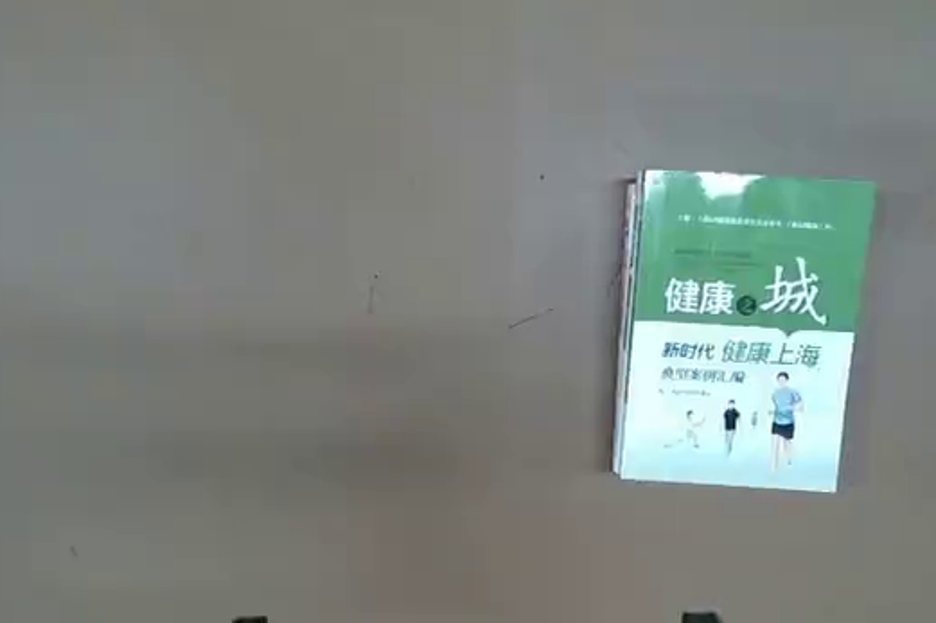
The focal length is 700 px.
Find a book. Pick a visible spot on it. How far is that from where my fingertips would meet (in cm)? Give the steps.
Where the fingertips would meet: pixel (483, 618), depth ≈ 15.6 cm
Book: pixel (741, 263), depth ≈ 52.5 cm
Ahead = object depth - fingertip depth = 52.5 - 15.6 = 36.9 cm
Right of the fingertips ≈ 17.4 cm
Down from the fingertips ≈ -13.9 cm
Distance = √(ahead² + right² + down²) = √(36.9² + 17.4² + (-13.9)²) = 43.1 cm
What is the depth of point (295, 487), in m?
0.595
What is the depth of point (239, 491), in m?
0.595
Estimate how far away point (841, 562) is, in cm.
60.6
